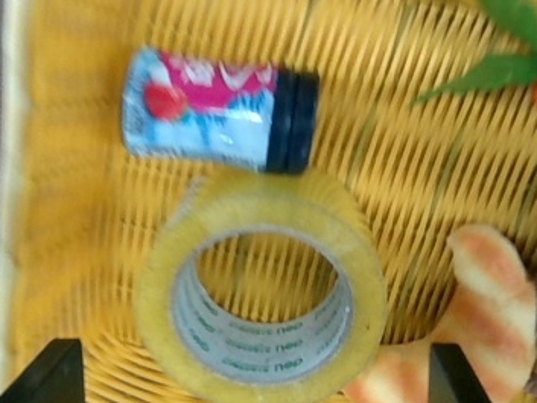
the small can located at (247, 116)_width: 4.1 cm
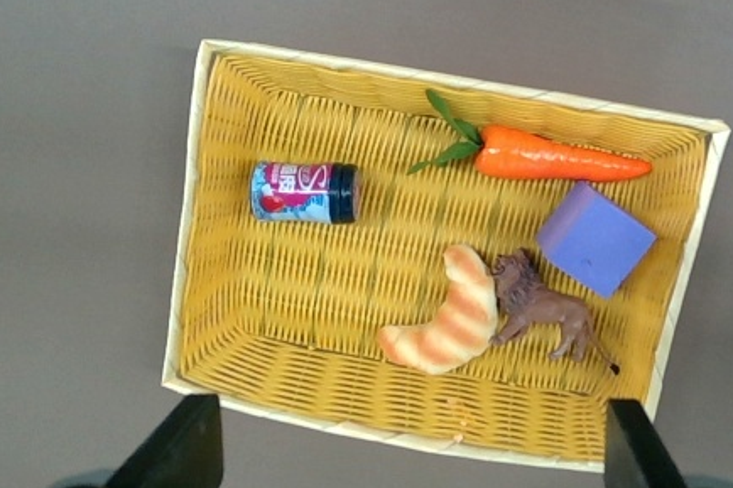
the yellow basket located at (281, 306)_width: 37.9 cm
